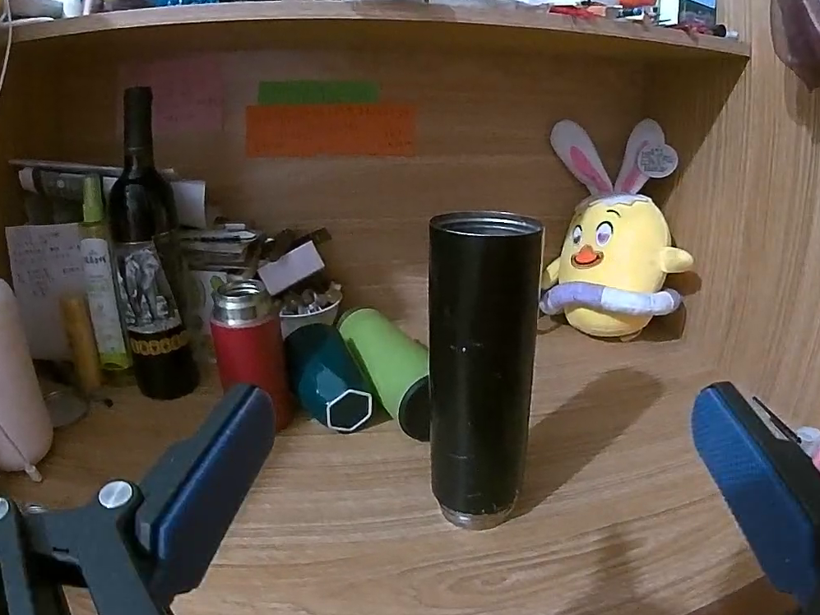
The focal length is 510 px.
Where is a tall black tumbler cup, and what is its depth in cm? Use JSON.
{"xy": [486, 259], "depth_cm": 25.5}
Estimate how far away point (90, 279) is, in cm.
38.5
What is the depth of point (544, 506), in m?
0.333
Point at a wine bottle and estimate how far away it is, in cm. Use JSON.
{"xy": [144, 226], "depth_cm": 37.2}
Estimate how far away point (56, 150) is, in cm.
46.3
